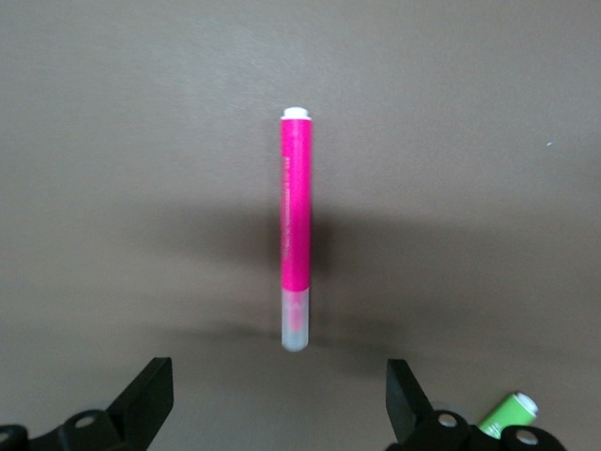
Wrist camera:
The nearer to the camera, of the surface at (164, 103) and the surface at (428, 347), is the surface at (164, 103).
